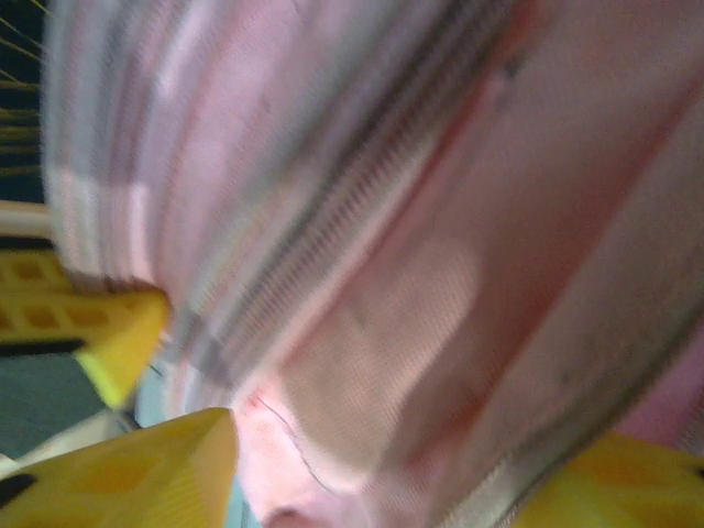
Q1. Guess how far the spot at pixel (640, 463) is from the lens.
A1. 6.6 cm

Q2. What's the range from the camera to the spot at pixel (666, 450)?
A2. 6.8 cm

Q3. Tell me how far into the scene the spot at pixel (559, 449) sits, measured from the camera.
A3. 6.8 cm

Q4. Which is closer: the spot at pixel (22, 265), the spot at pixel (22, 163)?
A4. the spot at pixel (22, 265)

Q5. depth of the spot at pixel (69, 287) relative to the spot at pixel (182, 485), how much more
A5. 7.8 cm

